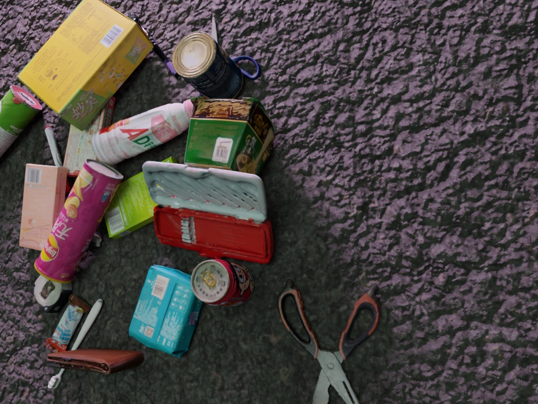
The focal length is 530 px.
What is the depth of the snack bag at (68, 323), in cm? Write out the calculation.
Opposite edges: (82, 299), (53, 350)
Physical span across the line of sight ≈ 10.3 cm
Span in the image = √((82 − 53)² + (350 − 299)²) = 59 px
Distance = focal length × physical span ÷ span in the image = 530 × 10.3 ÷ 59 = 92.5 cm
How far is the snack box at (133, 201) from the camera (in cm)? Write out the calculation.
Opposite edges: (106, 228), (156, 204)
Physical span across the line of sight ≈ 9.5 cm
Span in the image = √((156 − 106)² + (228 − 204)²) = 55 px
Distance = focal length × physical span ÷ span in the image = 530 × 9.5 ÷ 55 = 91.5 cm
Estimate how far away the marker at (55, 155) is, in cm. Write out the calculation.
Opposite edges: (47, 125), (67, 192)
Physical span across the line of sight ≈ 13.3 cm
Span in the image = √((67 − 47)² + (192 − 125)²) = 70 px
Distance = focal length × physical span ÷ span in the image = 530 × 13.3 ÷ 70 = 100.7 cm
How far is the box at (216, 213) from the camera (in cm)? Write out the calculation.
Opposite edges: (153, 213), (272, 227)
Physical span across the line of sight ≈ 18.0 cm
Span in the image = √((272 − 153)² + (227 − 213)²) = 120 px
Distance = focal length × physical span ÷ span in the image = 530 × 18.0 ÷ 120 = 79.5 cm
